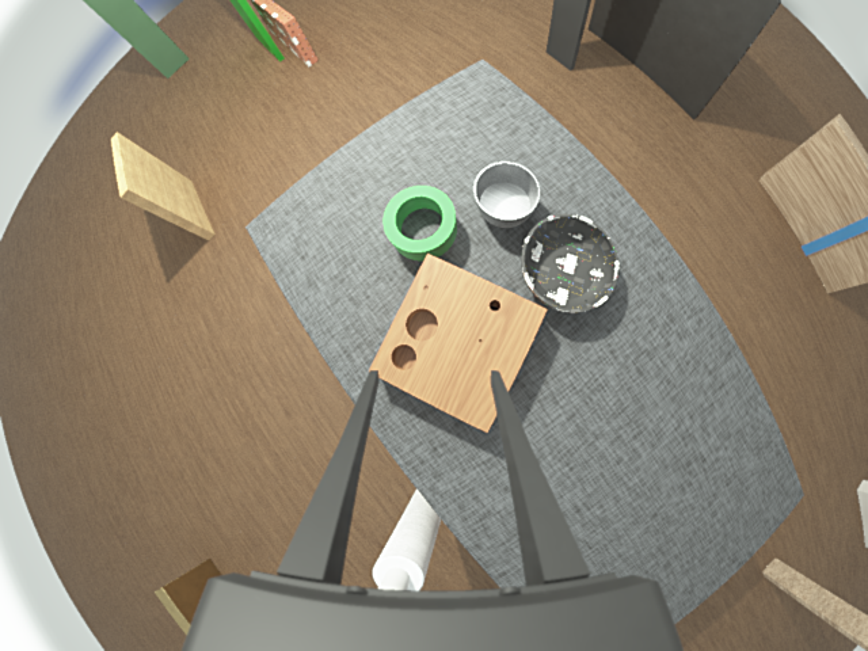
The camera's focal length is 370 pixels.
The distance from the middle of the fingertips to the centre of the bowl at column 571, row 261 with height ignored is 9.0 inches.
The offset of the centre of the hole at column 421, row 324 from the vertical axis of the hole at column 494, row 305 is 4.3 inches.
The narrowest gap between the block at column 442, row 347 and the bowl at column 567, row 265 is 0.3 inches.
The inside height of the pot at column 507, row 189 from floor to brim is 2.1 inches.
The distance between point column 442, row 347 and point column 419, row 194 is 9.7 inches.
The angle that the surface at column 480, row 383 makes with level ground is 0 deg.
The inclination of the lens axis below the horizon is 81 deg.
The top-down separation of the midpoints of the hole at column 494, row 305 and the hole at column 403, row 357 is 5.9 inches.
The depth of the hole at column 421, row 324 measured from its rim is 1.0 inches.
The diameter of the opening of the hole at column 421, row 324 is 1.9 inches.
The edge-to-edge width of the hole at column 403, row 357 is 1.5 inches.
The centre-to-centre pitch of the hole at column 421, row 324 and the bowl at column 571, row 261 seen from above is 9.6 inches.
